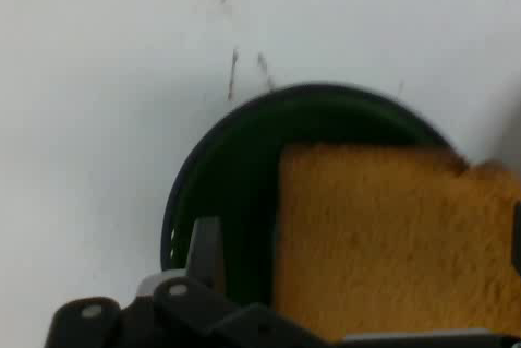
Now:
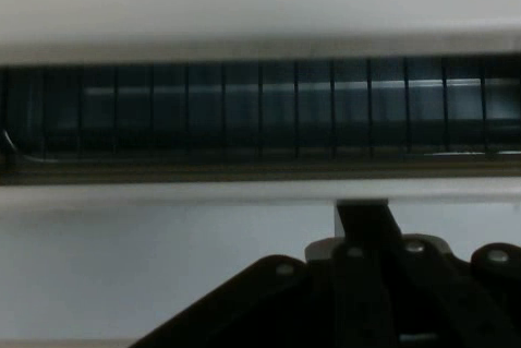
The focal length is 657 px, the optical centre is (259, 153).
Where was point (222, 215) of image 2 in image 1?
out of view
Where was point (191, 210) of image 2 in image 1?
out of view
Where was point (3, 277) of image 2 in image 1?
out of view
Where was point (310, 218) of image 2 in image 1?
out of view
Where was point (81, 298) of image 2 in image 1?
out of view
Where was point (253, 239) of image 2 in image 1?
out of view
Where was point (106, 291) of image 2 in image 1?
out of view
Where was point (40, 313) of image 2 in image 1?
out of view
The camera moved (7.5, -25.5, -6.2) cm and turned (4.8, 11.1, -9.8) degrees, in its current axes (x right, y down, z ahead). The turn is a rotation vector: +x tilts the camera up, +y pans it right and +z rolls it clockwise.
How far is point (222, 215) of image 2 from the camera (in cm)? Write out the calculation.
In image 1: out of view, so can't triangulate
Depth ~ 47.4 cm
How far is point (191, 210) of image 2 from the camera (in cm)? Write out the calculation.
In image 1: out of view, so can't triangulate
Depth ~ 47.9 cm
